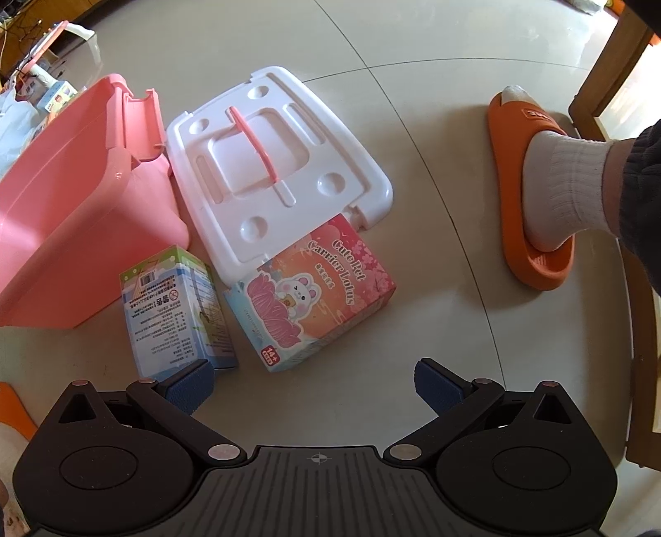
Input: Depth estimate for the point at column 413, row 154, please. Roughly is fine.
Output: 306 millimeters.
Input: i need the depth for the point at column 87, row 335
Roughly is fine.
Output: 320 millimeters.
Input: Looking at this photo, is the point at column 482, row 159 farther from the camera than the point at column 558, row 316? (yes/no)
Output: Yes.
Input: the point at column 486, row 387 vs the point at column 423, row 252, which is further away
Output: The point at column 423, row 252.
